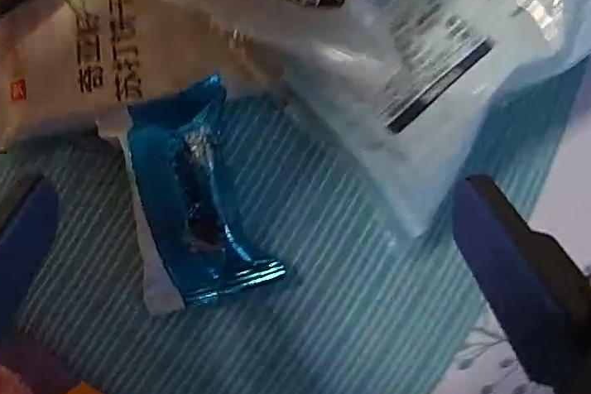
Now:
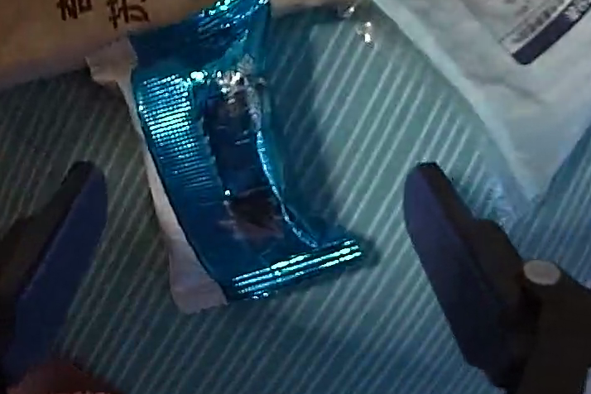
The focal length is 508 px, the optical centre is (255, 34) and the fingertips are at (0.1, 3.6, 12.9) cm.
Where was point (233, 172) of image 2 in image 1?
[192, 203]
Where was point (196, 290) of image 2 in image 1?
[163, 296]
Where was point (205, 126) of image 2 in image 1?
[176, 171]
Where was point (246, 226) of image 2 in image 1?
[199, 242]
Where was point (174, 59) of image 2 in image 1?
[157, 124]
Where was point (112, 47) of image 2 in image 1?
[115, 113]
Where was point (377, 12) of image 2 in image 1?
[300, 99]
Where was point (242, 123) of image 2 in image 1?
[201, 170]
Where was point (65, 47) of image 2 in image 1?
[81, 111]
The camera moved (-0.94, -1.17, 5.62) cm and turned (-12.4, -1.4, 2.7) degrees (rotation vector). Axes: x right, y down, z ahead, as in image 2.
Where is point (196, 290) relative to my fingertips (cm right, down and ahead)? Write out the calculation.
In image 1: (163, 296)
Lens distortion: too large to triangulate
Depth ≈ 12.6 cm
Right of the camera ≈ -1.6 cm
Down from the camera ≈ 7.0 cm
Offset = (right, down, depth) - fingertips = (-1.6, 7.0, 12.6) - (0.1, 3.6, 12.9) = (-1.7, 3.4, -0.3) cm
Would the fingertips close on that exact spot? no
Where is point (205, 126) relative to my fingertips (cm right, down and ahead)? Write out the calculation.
In image 1: (176, 171)
Lens distortion: small
With the camera's turn undone = (176, 171) rotated by (12.4, 1.4, -2.7) degrees = (195, 61)
Shift in y = 61 - 126 = -65 px
Pixels from centre = 61 - 34 = 27 px
Depth = (focal length * move down - pixels from centre * move ahead) / shift = (508 * (-1.17) - 27 * 5.62) / (-65) = (-594.36 - 151.74) / (-65) = -746.1 / (-65) = 11.5 cm
Right of the camera = (x - centre x) * depth / focal length = (205 - 255) * 11.5 / 508 = -1.1 cm
Down from the camera = (y - centre y) * depth / focal length = (126 - 34) * 11.5 / 508 = 2.1 cm
Offset = (right, down, depth) - fingertips = (-1.1, 2.1, 11.5) - (0.1, 3.6, 12.9) = (-1.2, -1.5, -1.4) cm
Would the fingertips close on that exact spot? no
